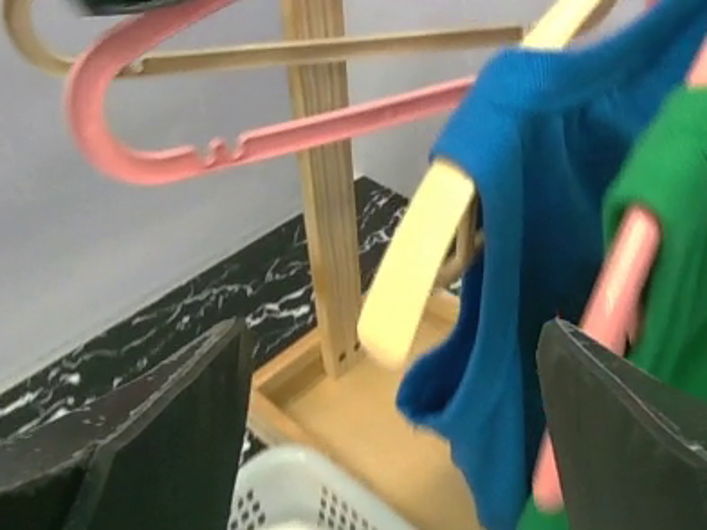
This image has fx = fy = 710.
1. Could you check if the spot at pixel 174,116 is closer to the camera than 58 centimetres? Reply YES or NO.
NO
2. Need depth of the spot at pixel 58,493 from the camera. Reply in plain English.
Approximately 7.0 centimetres.
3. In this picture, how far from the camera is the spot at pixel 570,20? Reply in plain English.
It's roughly 25.6 centimetres from the lens.
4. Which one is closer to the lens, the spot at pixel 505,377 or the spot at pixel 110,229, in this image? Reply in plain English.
It looks like the spot at pixel 505,377 is nearer.
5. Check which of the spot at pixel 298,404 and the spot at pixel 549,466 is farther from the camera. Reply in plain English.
The spot at pixel 298,404 is farther.
